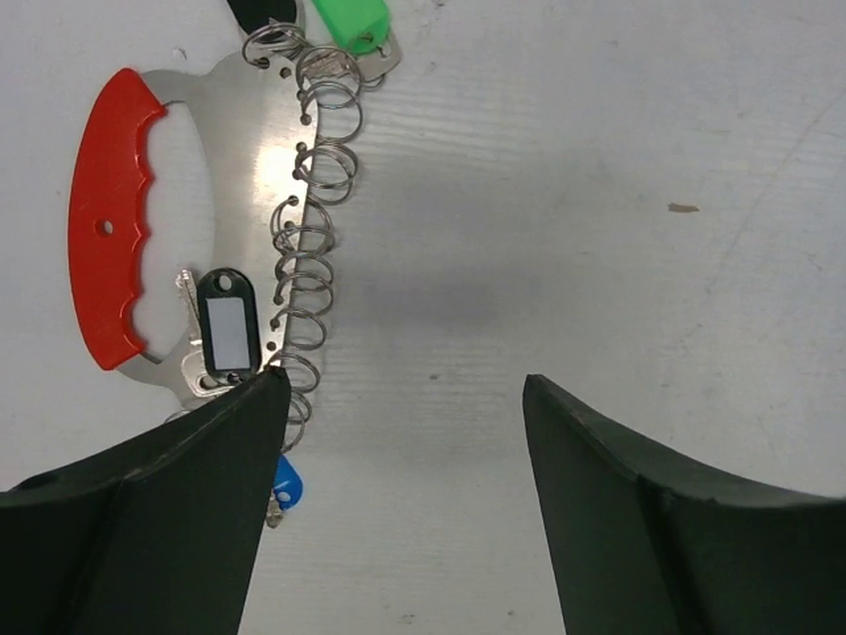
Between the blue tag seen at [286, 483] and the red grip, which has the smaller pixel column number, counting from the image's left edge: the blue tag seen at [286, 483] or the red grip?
The red grip.
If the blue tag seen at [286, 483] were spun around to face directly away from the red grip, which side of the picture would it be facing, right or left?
Right.
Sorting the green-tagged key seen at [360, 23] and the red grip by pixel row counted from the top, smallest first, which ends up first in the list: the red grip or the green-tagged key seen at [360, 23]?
The green-tagged key.
